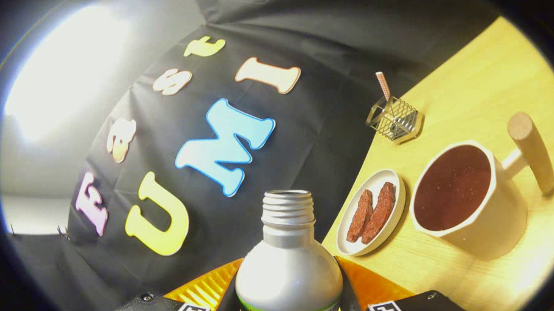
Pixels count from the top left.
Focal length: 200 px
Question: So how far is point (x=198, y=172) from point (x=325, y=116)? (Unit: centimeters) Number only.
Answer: 50.1

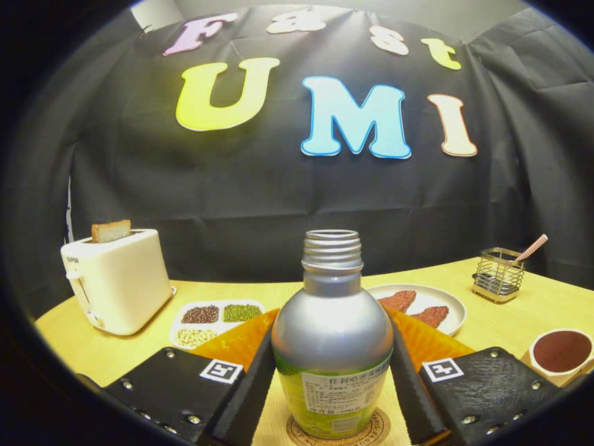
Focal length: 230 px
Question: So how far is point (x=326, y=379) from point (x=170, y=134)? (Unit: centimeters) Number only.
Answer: 65.6

